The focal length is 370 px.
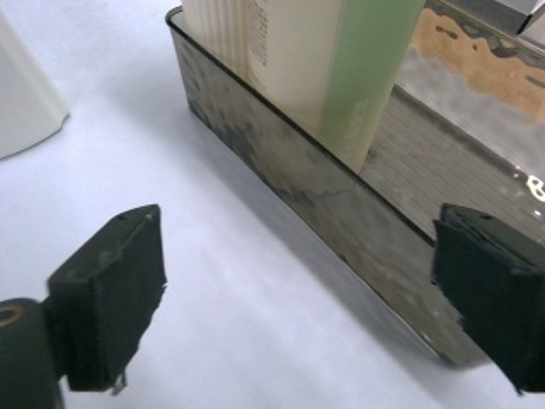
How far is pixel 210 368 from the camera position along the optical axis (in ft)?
0.63

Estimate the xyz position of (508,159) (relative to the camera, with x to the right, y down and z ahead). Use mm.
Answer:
(170, -33, 267)

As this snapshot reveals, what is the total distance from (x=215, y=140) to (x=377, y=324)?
166mm

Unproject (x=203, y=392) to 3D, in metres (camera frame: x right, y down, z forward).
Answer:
(-0.035, 0.096, 0.187)

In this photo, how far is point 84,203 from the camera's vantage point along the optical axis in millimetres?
243

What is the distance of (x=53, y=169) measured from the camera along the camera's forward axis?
25.6cm

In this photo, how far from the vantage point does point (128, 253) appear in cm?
7.6

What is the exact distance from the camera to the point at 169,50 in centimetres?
32.7

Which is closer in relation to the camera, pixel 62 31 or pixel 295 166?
pixel 295 166

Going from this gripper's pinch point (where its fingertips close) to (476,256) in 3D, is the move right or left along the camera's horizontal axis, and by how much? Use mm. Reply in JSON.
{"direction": "right", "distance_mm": 38}

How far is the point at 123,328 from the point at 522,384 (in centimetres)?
7.8

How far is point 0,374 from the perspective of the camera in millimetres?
50

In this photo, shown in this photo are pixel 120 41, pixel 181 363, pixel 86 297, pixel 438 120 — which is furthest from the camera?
pixel 120 41

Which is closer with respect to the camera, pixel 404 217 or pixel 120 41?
pixel 404 217

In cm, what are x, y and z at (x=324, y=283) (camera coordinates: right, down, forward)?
(3.1, 4.7, 21.8)

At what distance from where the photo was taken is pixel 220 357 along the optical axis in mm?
196

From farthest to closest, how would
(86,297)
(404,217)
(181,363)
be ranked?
(181,363) > (404,217) > (86,297)

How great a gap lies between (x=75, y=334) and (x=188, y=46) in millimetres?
196

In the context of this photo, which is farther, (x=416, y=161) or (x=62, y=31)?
(x=62, y=31)

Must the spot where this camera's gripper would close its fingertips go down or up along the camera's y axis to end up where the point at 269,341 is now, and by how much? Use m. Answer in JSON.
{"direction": "down", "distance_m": 0.066}

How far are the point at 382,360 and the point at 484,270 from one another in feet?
0.45

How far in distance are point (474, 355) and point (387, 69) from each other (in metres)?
0.14

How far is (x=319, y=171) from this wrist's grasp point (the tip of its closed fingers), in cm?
7.8

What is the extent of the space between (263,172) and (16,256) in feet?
0.53

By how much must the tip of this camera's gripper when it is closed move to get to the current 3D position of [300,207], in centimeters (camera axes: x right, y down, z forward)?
(1.0, -0.7, 11.7)

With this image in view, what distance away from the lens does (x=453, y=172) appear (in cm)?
26.3

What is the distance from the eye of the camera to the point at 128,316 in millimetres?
75
